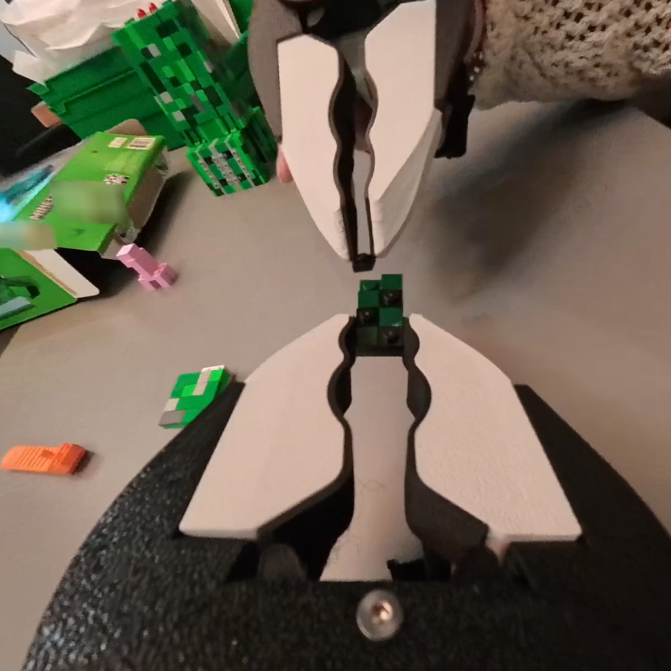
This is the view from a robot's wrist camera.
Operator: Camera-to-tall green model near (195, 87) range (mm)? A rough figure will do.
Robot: Roughly 366 mm
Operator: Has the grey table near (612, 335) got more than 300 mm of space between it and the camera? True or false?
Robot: False
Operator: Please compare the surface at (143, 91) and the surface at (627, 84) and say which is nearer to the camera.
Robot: The surface at (627, 84)
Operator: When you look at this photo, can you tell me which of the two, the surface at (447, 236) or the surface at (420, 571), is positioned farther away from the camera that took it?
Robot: The surface at (447, 236)
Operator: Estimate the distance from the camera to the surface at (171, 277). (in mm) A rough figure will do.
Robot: Roughly 355 mm
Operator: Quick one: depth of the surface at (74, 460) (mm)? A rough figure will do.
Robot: Roughly 243 mm
